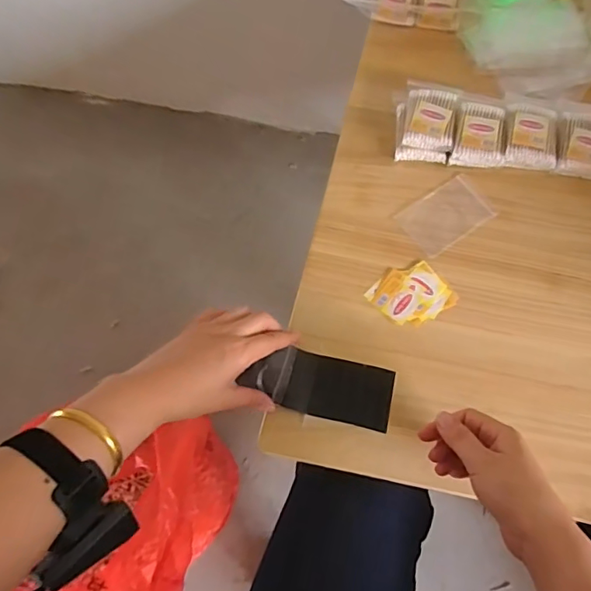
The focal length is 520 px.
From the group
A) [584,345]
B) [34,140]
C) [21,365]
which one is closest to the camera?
[584,345]

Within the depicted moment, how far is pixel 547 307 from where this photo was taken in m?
0.52

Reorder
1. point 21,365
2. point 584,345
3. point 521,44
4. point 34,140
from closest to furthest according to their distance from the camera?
point 584,345
point 521,44
point 21,365
point 34,140

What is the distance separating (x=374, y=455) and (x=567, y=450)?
0.18m

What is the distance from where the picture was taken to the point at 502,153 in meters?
0.57

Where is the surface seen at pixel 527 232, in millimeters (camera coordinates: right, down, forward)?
(258, -69, 552)

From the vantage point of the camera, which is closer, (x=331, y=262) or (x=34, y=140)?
(x=331, y=262)

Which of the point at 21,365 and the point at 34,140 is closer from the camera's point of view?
the point at 21,365

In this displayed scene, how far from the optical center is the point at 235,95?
1.43m

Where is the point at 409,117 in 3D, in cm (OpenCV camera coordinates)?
(13.6, -20.6, 60.9)

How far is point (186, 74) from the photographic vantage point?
4.623 feet

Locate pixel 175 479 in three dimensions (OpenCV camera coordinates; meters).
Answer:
(-0.160, 0.253, 0.720)

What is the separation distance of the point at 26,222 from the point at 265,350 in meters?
0.96

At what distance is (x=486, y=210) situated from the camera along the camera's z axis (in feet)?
1.89

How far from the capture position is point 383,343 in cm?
53.2

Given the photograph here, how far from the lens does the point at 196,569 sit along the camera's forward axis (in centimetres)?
93.0

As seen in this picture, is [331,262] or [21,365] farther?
[21,365]

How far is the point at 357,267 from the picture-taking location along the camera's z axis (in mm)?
569

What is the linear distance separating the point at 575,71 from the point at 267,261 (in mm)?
719

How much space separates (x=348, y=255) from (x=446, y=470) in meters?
0.25

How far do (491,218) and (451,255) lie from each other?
0.216ft

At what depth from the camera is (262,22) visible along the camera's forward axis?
1.32 metres

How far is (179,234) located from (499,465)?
966mm
